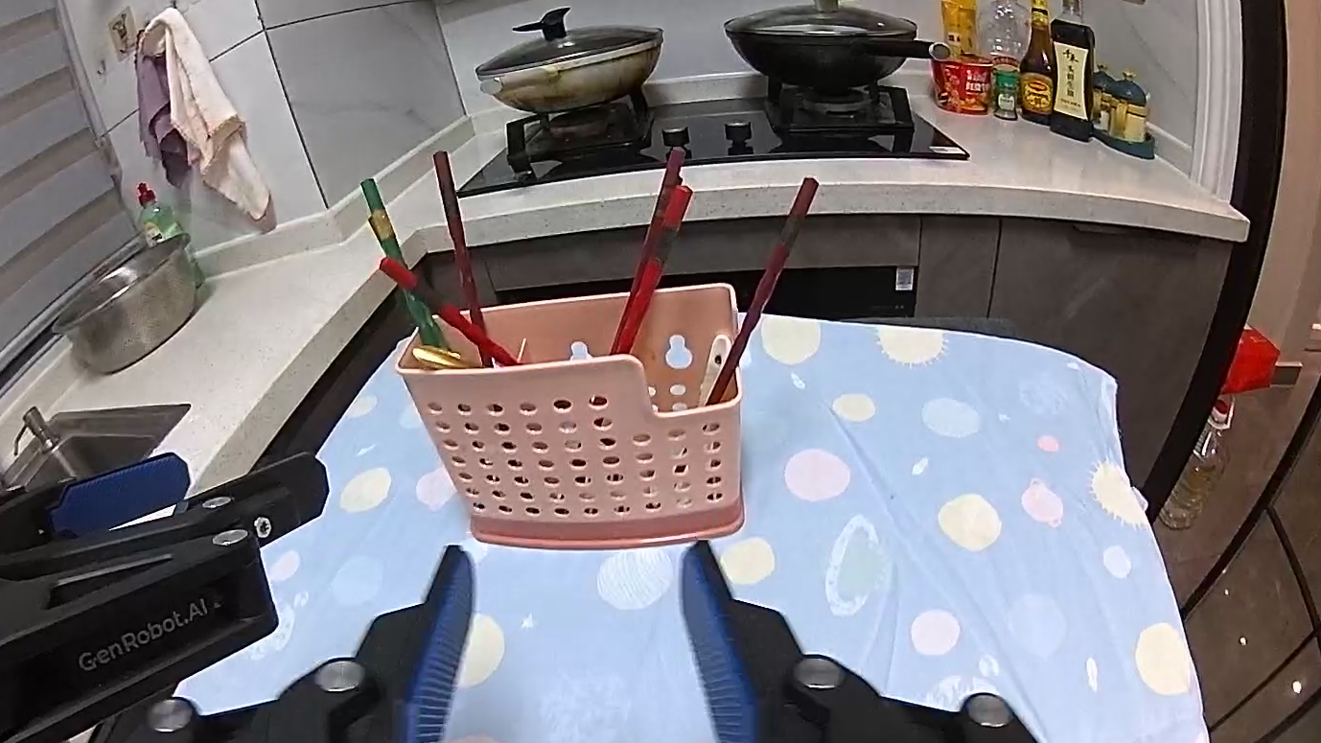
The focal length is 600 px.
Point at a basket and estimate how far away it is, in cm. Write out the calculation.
Location: (560, 452)
Opposite edges: (433, 439), (739, 409)
Size in pixels = √((739 − 433)² + (439 − 409)²) = 307 px
True size ≈ 17.6 cm
Depth = focal length × true size / size in pixels = 600 × 17.6 / 307 = 34.4 cm
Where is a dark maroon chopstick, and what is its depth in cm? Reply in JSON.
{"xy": [677, 153], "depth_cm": 28.2}
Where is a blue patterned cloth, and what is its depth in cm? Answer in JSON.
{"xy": [948, 530], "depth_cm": 32.0}
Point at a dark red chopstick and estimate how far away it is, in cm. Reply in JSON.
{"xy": [810, 184], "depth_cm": 27.9}
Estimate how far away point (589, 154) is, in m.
0.87
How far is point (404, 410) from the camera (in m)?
0.54
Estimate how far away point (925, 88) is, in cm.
93.0
